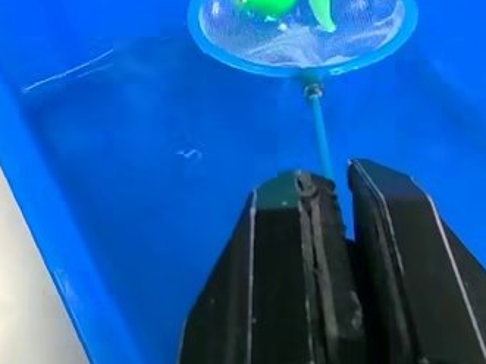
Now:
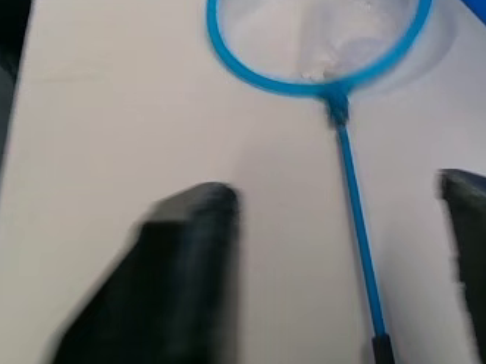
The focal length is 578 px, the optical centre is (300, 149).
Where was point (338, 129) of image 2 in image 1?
moved
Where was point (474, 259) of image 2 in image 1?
on the gripper
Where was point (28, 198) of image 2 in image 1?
out of view
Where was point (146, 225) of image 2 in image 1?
on the gripper
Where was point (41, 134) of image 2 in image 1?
out of view
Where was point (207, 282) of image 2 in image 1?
on the gripper
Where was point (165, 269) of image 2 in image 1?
on the gripper
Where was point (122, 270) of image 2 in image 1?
on the gripper
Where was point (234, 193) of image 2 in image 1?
on the gripper
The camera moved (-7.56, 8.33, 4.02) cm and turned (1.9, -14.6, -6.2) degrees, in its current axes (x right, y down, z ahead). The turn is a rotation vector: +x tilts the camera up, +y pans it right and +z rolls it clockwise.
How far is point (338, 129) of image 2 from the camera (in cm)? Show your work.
Match in image 1: it moved, so can't triangulate
Estimated depth ≈ 16.5 cm
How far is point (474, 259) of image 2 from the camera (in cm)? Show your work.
Match in image 1: it moves with the camera, so can't triangulate
Estimated depth ≈ 8.7 cm
